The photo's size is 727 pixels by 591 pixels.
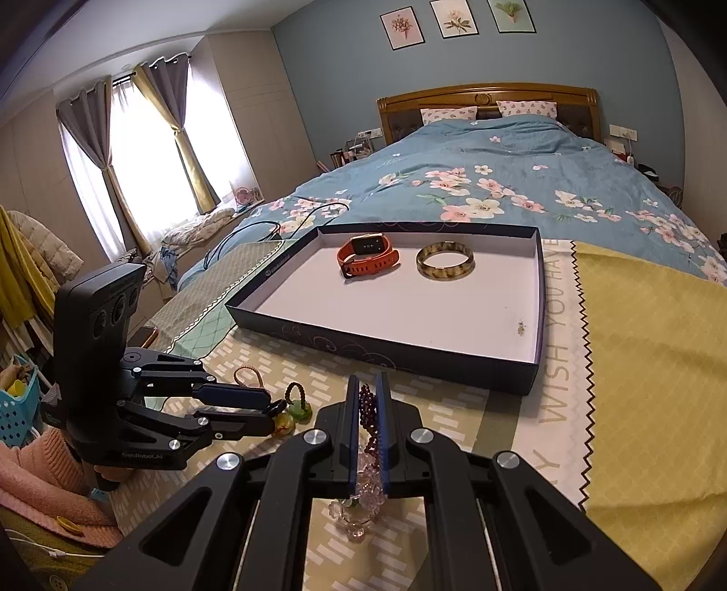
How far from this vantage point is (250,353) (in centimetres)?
25.8

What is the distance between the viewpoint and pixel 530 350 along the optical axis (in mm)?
176

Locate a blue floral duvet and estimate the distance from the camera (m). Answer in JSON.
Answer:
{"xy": [500, 182], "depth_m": 0.693}

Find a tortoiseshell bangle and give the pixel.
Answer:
(445, 266)

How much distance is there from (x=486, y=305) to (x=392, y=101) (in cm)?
243.1

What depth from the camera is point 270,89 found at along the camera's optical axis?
1978mm

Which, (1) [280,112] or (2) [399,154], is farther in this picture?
(1) [280,112]

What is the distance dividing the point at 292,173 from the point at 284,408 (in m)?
2.844

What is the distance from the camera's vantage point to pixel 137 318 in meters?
1.546

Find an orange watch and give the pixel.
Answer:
[368,254]

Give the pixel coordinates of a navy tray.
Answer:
(536,291)

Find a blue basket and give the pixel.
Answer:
(18, 404)

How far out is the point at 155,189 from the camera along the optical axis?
1740 millimetres

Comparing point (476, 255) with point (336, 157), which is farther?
point (336, 157)

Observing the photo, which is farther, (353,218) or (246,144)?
(246,144)

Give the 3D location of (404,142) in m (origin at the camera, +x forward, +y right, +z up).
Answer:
(1.582, 0.258, 1.134)

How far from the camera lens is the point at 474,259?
0.274 metres

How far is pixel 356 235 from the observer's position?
1.215 feet

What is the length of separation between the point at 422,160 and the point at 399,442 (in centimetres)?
104.6

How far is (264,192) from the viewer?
2.312 m

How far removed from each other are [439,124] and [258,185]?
1.649 meters

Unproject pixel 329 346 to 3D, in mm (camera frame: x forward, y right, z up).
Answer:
(222, -29, -25)

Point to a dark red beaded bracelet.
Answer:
[368,409]
